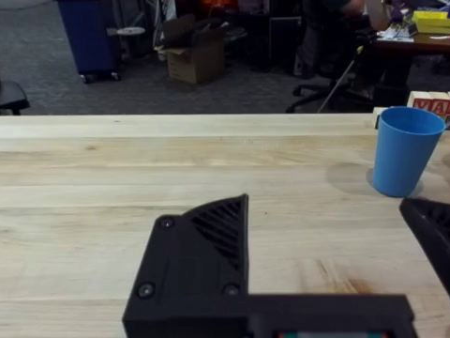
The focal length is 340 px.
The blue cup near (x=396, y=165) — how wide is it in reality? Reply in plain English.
Looks like 6.6cm.
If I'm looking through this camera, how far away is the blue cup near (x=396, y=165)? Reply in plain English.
Depth: 42.9cm.
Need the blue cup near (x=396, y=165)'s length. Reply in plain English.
It measures roughly 12.0cm.
